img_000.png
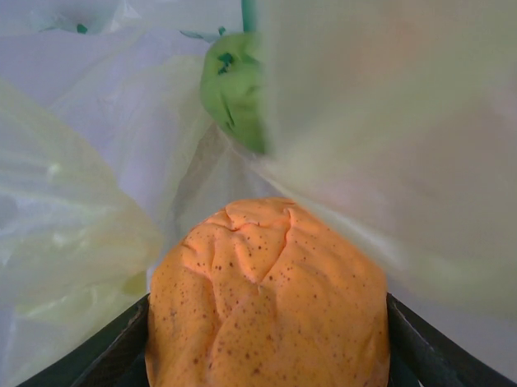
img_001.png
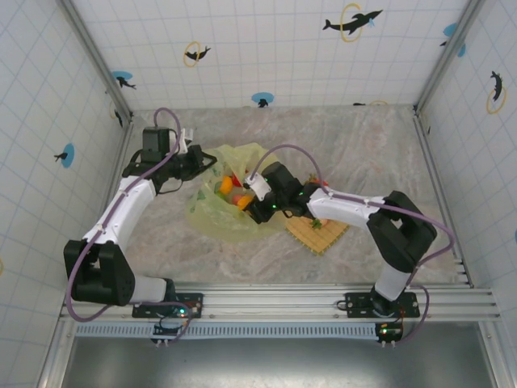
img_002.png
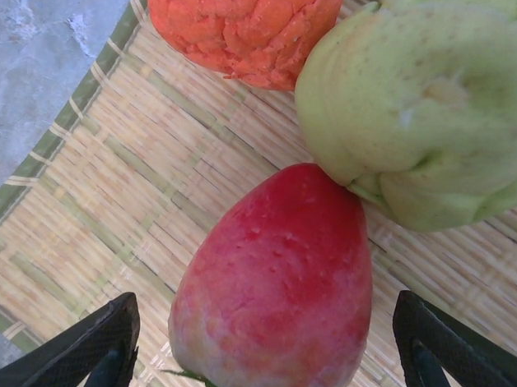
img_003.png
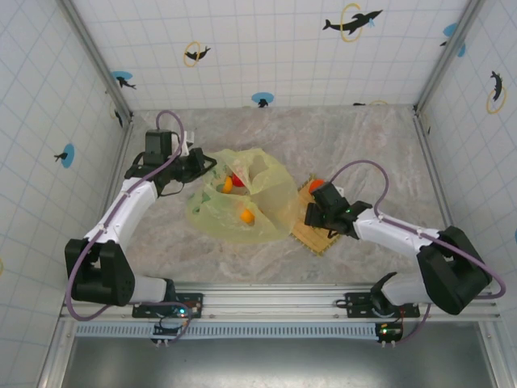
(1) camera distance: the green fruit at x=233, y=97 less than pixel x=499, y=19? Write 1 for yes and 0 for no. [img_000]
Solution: 1
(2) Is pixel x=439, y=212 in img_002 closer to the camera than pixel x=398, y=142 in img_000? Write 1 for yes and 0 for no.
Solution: 1
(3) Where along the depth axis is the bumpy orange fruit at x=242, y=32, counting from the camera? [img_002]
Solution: approximately 0.084 m
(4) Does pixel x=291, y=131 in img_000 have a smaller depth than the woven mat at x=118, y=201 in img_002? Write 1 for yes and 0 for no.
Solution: 0
